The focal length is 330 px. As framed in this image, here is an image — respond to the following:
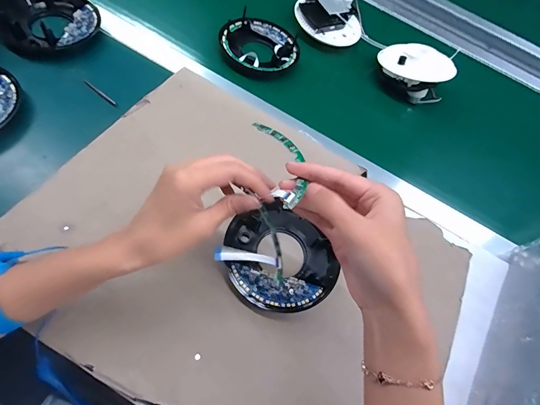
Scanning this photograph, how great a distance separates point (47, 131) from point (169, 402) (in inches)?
13.26

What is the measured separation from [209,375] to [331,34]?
0.537 meters

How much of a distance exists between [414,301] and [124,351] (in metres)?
0.255

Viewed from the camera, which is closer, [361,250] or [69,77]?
[361,250]

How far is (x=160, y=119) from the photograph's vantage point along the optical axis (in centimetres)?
43.1

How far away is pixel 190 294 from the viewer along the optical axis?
13.31 inches

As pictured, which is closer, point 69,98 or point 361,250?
point 361,250

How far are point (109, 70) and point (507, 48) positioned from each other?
0.850 m

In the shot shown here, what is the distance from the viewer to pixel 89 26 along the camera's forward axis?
0.463 meters

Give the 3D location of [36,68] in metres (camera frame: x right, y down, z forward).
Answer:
(-0.304, -0.175, 0.424)

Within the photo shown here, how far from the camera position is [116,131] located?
0.406m

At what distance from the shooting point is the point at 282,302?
33.5 cm

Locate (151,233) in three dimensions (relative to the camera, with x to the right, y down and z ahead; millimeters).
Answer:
(-87, 23, 240)

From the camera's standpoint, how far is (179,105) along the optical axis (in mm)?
445

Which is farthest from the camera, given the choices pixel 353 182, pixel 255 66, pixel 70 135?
pixel 255 66

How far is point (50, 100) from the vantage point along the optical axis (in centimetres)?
41.1

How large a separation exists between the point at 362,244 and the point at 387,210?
0.031 metres

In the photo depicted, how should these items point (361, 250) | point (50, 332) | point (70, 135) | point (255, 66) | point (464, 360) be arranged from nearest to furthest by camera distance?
point (361, 250) < point (50, 332) < point (464, 360) < point (70, 135) < point (255, 66)

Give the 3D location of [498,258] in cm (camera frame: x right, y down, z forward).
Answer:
(29.8, 7.3, 42.3)

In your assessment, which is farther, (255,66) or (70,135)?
(255,66)

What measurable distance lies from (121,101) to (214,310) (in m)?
0.295

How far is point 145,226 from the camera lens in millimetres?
242

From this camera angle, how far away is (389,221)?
0.218 m
